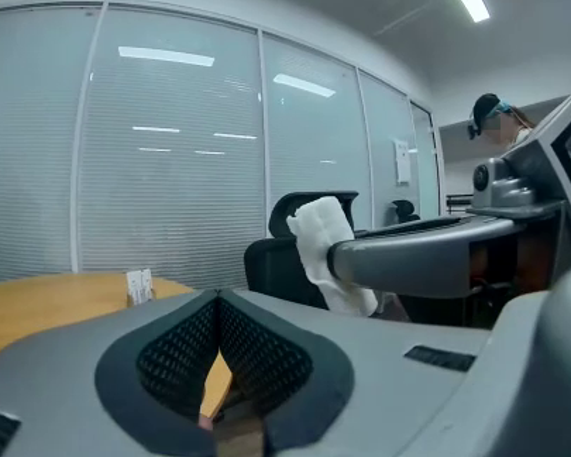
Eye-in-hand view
Input: depth of the surface at x=61, y=133
Output: 612 mm.
Input: How much distance lies between the surface at x=302, y=291 and the surface at x=282, y=215, point to point?
Output: 299 mm.
Input: Which is farther away in this picture, the surface at x=302, y=291 or the surface at x=165, y=217?
Output: The surface at x=165, y=217.
Input: how far apart the surface at x=165, y=217 and the surface at x=131, y=227
Output: 188 mm.
Input: Is the surface at x=391, y=191 farther from the camera than the surface at x=282, y=215, or is it the other way around?
Output: The surface at x=391, y=191.
Input: Need to know the nearer one: the surface at x=268, y=90 or the surface at x=131, y=227.
Output: The surface at x=131, y=227.
Input: Kindly provide the distance between the surface at x=61, y=133 and the surface at x=391, y=191.
Output: 2741 mm.
